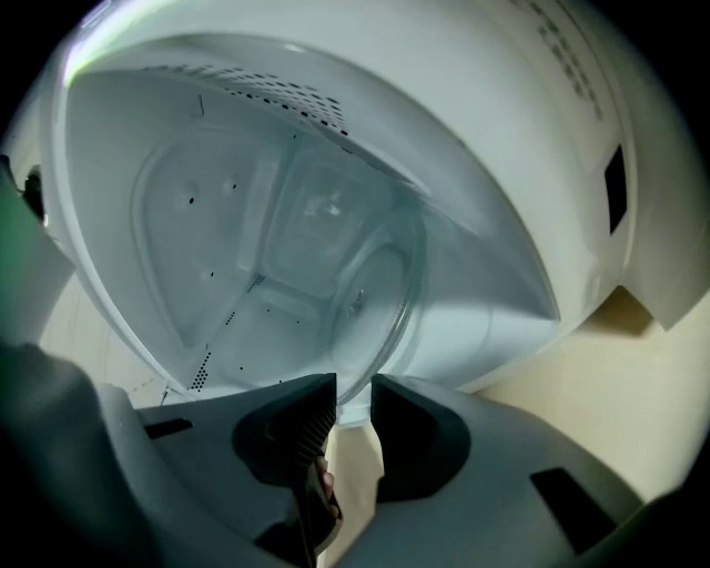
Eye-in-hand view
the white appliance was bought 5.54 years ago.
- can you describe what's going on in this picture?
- a two-fingered gripper is held in front of an open, white, hollow appliance that looks like a microwave. the walls inside have small holes and molded panels, and there's a clear round disc inside. the view is tilted and dark around the edges.
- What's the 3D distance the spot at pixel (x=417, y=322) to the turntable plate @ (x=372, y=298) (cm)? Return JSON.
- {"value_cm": 8.5}
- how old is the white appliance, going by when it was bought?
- 5.54 years
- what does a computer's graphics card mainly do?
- renders images for the display
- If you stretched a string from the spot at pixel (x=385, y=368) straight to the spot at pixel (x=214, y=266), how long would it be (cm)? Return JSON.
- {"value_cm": 23.8}
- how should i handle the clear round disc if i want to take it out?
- grip it gently by the rim and keep it steady so it doesn't knock against the walls.
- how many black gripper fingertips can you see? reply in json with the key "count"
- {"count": 2}
